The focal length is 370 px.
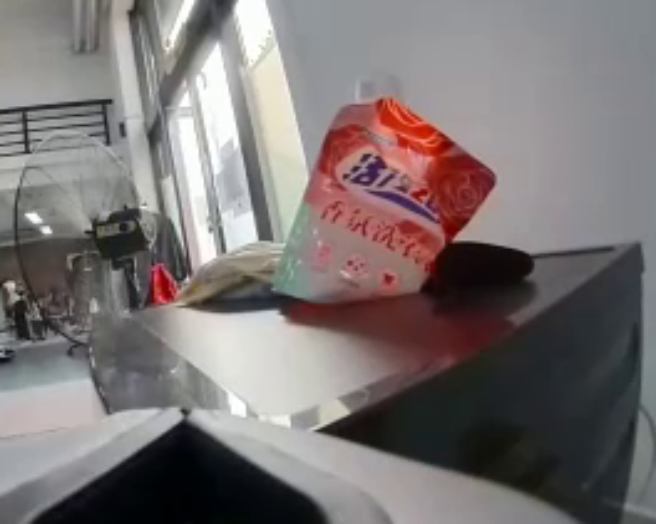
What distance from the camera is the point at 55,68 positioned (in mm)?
4061

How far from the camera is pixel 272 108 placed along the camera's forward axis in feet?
6.559

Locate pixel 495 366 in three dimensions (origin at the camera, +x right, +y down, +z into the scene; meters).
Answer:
(0.079, 0.048, 0.177)

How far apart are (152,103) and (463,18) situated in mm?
4043

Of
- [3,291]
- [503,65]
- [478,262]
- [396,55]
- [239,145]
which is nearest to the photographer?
[478,262]

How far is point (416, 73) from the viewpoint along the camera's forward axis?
847 mm

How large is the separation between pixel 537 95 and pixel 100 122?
224.25 inches

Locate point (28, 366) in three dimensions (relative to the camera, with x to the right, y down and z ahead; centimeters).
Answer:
(-311.4, 123.8, 311.5)

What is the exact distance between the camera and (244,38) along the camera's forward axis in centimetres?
206.8

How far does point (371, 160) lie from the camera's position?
424mm

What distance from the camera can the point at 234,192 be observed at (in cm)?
250.3

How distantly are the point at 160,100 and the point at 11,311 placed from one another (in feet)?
12.225

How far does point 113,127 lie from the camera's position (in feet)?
15.327

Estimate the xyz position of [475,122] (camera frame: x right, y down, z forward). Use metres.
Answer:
(0.318, -0.278, 0.772)

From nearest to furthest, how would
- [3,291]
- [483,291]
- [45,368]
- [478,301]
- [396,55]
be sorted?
[478,301], [483,291], [396,55], [45,368], [3,291]

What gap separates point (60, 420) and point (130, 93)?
392.9 centimetres

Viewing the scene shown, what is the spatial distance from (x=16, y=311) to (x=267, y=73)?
4.702 metres

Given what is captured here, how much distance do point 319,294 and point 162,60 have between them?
158.08 inches

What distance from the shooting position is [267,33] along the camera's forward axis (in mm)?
1855

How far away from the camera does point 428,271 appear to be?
385 mm

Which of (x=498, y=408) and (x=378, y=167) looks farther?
(x=378, y=167)

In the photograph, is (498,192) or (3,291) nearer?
(498,192)

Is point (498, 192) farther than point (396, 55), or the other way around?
point (396, 55)
